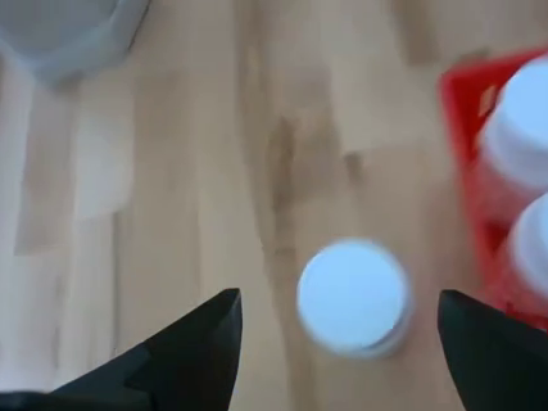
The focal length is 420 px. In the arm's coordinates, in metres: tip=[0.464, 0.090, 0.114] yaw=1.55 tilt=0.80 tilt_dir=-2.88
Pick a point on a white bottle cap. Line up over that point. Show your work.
White bottle cap: pixel (353, 287)
Going straight down, the gripper lands at: (357, 325)
Offset right in the picture ~ 0.000 m
Offset up in the picture ~ 0.013 m
Picture right, in the arm's axes = (cos(yaw), sin(yaw)) = (cos(1.55), sin(1.55)) = (0.021, 1.000)
Picture up, in the arm's axes = (-sin(yaw), cos(yaw)) = (-1.000, 0.021)
Move = offset right * picture right + offset up * picture up = 0.000 * (0.021, 1.000) + 0.013 * (-1.000, 0.021) = (-0.013, 0.000) m
New position = tip + move = (0.464, 0.090) + (-0.013, 0.000) = (0.451, 0.090) m
Distance to move = sqrt((-0.013)**2 + 0.000**2) = 0.013 m
Lined up before moving (within 0.02 m)? 0.013 < 0.02, so yes
